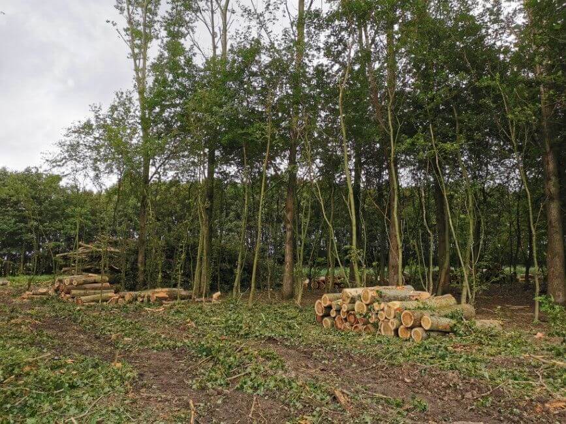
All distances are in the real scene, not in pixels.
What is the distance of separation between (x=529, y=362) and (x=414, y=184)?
1320 centimetres

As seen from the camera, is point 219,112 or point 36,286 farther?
point 36,286

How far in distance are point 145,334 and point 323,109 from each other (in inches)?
382

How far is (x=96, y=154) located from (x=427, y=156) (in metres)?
12.6

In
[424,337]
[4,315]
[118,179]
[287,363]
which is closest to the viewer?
[287,363]

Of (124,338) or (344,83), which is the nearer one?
(124,338)

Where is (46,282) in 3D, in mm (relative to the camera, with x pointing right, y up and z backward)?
(-11668, -3455, -17844)

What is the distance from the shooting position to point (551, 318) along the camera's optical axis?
307 inches

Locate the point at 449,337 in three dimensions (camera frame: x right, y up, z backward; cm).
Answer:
(346, -261, -752)

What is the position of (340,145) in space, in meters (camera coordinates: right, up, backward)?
(2.36, 2.75, -14.87)

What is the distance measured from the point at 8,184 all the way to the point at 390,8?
65.6 ft

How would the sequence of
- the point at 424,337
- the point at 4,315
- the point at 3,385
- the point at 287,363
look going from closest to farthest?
the point at 3,385, the point at 287,363, the point at 424,337, the point at 4,315

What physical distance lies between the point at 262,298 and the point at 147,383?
10.2 metres

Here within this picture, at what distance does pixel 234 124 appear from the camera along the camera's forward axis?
504 inches

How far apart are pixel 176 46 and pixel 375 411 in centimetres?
1422

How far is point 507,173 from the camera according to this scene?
17.6 meters

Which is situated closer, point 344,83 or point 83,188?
point 344,83

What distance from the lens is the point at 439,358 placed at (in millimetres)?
6094

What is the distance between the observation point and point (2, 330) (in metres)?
8.16

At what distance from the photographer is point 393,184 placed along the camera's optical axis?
12.0 meters

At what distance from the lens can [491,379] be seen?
5.06m

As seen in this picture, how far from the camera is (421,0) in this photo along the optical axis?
11805mm

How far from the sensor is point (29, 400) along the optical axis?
4219 millimetres
